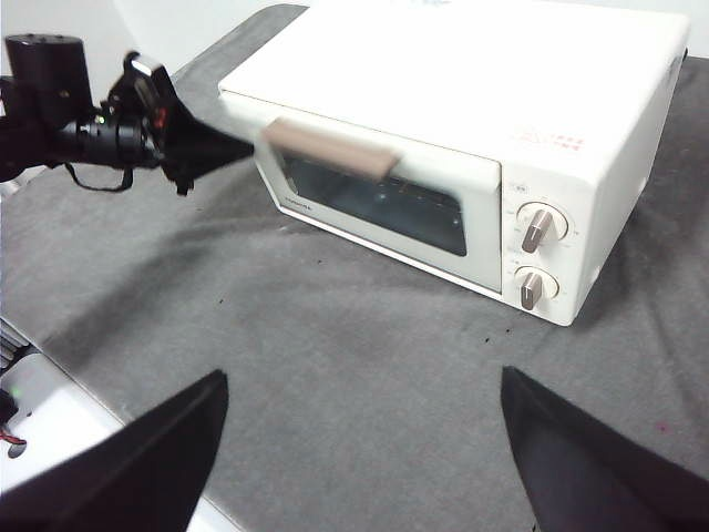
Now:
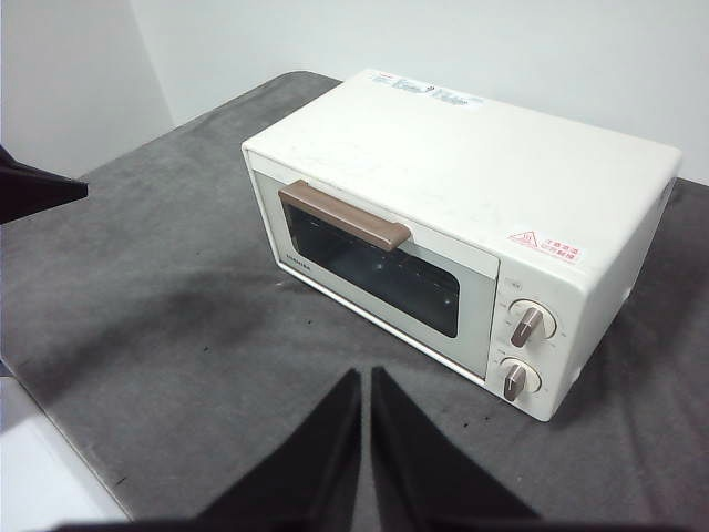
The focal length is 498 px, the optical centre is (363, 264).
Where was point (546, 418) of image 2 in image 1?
[568, 322]
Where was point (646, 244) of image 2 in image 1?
[658, 128]
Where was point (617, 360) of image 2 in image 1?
[638, 256]
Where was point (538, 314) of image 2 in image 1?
[548, 215]
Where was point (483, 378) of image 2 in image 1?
[499, 292]
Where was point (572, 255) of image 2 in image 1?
[577, 146]
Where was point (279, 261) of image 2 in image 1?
[280, 205]
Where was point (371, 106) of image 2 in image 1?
[349, 23]
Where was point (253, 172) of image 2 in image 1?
[236, 115]
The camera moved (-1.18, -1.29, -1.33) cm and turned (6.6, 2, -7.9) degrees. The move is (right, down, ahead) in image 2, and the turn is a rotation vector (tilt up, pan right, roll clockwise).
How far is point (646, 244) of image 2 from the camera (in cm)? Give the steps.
In image 1: (658, 128)
Lens distortion: small
Corrected for the turn = (658, 128) rotated by (-6.6, -2, 7.9) degrees = (641, 229)
Shift in y = 229 - 244 = -15 px
Pixels from centre = 229 - 264 = -35 px
Depth = (focal length * move down - pixels from centre * move ahead) / shift = (498 * (-1.29) - (-35) * (-1.33)) / (-15) = (-642.42 - 46.55) / (-15) = -688.97 / (-15) = 45.9 cm
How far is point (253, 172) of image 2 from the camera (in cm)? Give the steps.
In image 1: (236, 115)
Lens distortion: small
Corrected for the turn = (236, 115) rotated by (-6.6, -2, 7.9) degrees = (239, 158)
Shift in x = 239 - 253 = -14 px
Pixels from centre = 239 - 363 = -124 px
Depth = (focal length * move right - pixels from centre * move ahead) / shift = (498 * (-1.18) - (-124) * (-1.33)) / (-14) = (-587.64 - 164.92) / (-14) = -752.56 / (-14) = 53.8 cm
